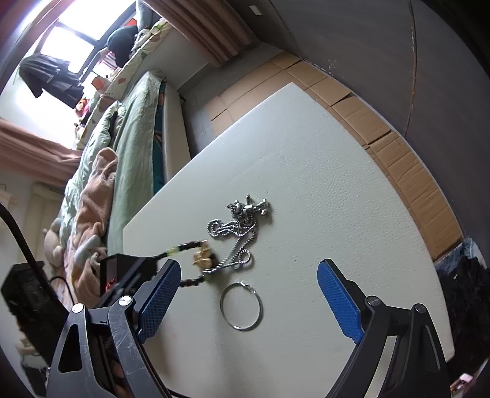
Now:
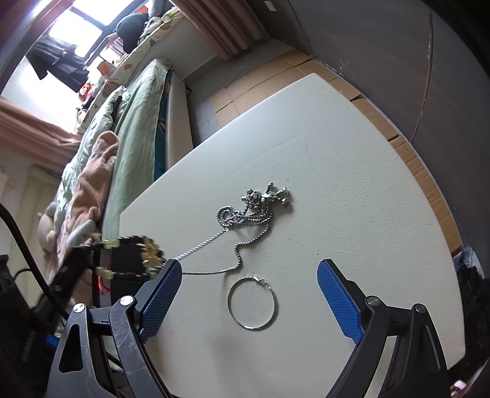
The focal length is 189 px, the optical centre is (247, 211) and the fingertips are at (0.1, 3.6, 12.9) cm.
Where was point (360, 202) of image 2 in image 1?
[334, 210]
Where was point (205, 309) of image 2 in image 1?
[201, 312]
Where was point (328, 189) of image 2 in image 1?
[303, 199]
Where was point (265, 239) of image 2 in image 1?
[248, 248]
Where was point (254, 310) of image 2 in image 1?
[242, 312]
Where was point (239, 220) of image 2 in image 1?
[225, 232]
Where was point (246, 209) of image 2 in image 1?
[233, 221]
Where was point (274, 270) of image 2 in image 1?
[258, 276]
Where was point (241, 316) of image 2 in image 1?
[232, 318]
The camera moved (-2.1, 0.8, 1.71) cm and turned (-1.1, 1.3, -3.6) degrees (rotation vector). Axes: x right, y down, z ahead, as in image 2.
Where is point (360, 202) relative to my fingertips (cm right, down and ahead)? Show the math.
Same point in image 1: (334, 210)
Lens distortion: too large to triangulate
Depth by eye ≈ 13.2 cm
Right of the camera ≈ 9.0 cm
Down from the camera ≈ -0.7 cm
Offset = (right, down, depth) - fingertips = (9.0, -0.7, 13.2) - (0.1, 3.6, 12.9) = (8.9, -4.3, 0.3) cm
Between the fingers? no
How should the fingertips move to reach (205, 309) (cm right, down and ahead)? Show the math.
Same point in image 1: (201, 312)
Lens distortion: too large to triangulate
Depth by eye ≈ 17.9 cm
Right of the camera ≈ -4.6 cm
Down from the camera ≈ 10.5 cm
Offset = (right, down, depth) - fingertips = (-4.6, 10.5, 17.9) - (0.1, 3.6, 12.9) = (-4.7, 6.9, 5.0) cm
Between the fingers? no
